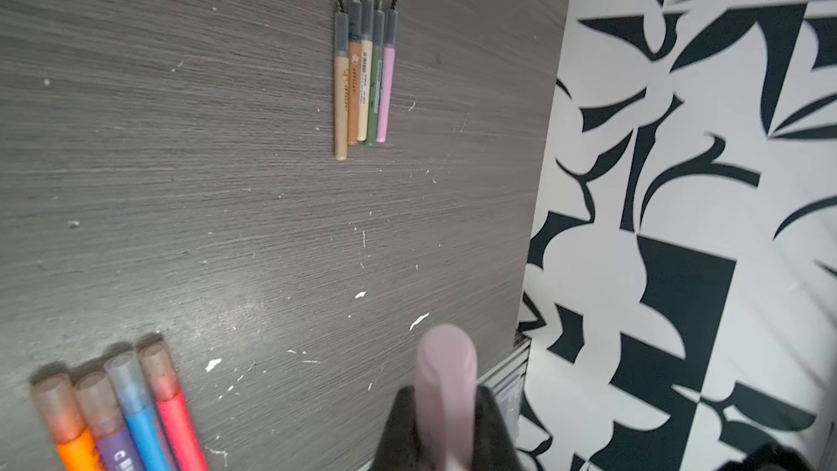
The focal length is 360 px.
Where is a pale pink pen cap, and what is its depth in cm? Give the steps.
Pixel: (53, 392)
Edge pixels: (47, 378), (72, 441)
Size in the image = sqrt((72 - 47)**2 + (441 - 378)**2) = 68 px
True size ~ 3.9 cm
Depth = focal length * true size / size in the image = 360 * 3.9 / 68 = 20.6 cm
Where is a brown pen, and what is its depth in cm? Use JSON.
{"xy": [354, 5], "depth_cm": 29.8}
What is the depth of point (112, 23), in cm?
20.0
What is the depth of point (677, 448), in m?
0.592
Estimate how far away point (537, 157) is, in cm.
61.7
